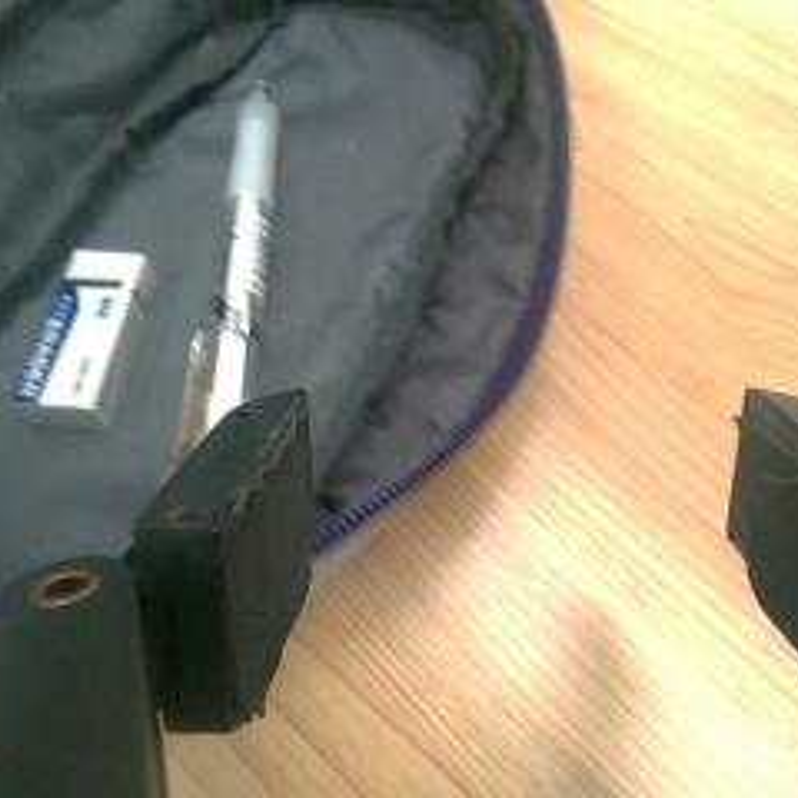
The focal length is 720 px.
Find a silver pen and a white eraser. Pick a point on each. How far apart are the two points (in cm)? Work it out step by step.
Silver pen: at (224, 340), depth ≈ 16.5 cm
White eraser: at (91, 324), depth ≈ 16.4 cm
Difference in the image plane ≈ 3.1 cm
Depth difference = 16.5 - 16.4 = 0.1 cm
Straight-line distance = sqrt(difference in the image plane^2 + depth difference^2) = sqrt(3.1^2 + 0.1^2) = 3.1 cm
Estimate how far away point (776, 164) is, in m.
0.212
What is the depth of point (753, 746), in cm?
13.7
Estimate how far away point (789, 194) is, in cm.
20.7
